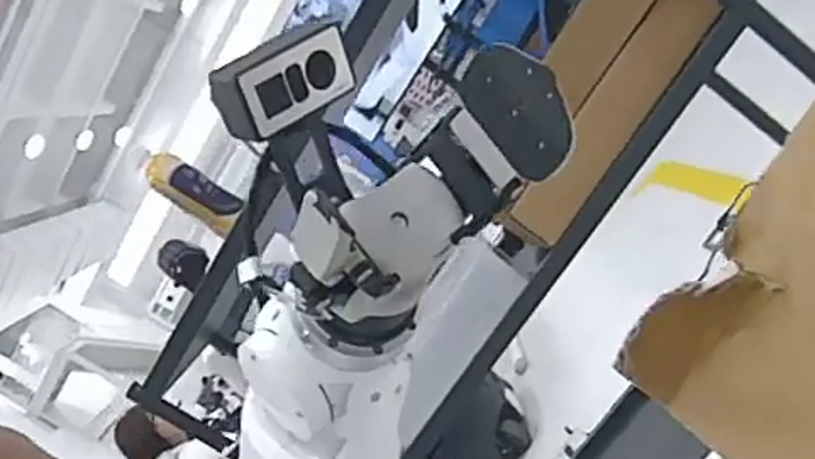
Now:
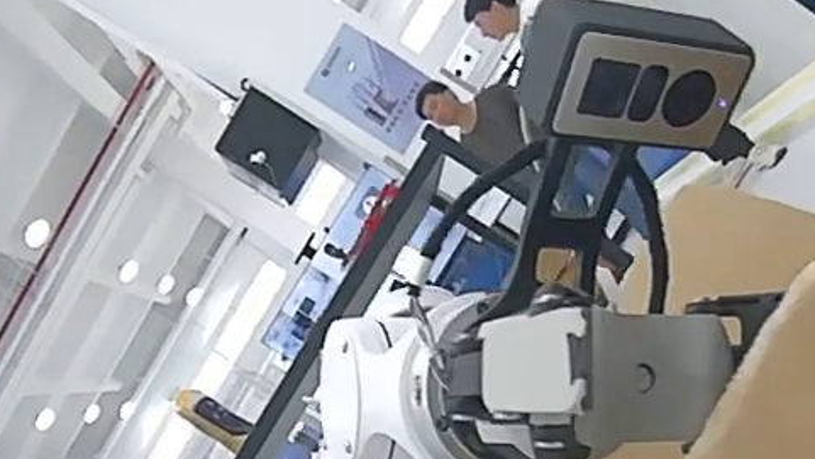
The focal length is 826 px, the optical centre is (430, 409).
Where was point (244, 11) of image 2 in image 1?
out of view
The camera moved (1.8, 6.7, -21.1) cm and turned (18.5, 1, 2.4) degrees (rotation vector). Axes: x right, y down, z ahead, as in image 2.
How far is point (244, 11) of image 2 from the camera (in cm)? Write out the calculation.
Match in image 1: out of view, so can't triangulate
Depth by eye ≈ 401.6 cm
